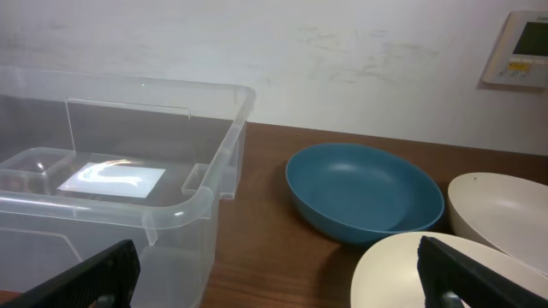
Q: To tow the white bowl located at (387, 287) closer to the centre of the photo, which side of it should the rope be tied to, right or left?
A: left
Q: If you faced the camera, which of your ears, left or right, would be farther from the white bowl located at (387, 287)?
A: right
